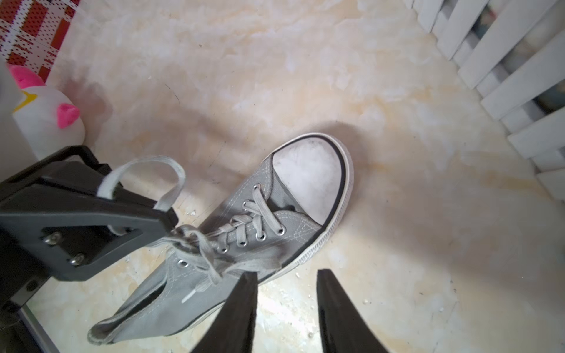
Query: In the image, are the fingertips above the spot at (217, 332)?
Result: Yep
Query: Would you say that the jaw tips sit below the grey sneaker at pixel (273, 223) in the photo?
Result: Yep
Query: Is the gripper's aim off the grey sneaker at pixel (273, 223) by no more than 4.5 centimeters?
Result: Yep
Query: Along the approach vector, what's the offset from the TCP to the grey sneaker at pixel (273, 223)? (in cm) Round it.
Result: 6
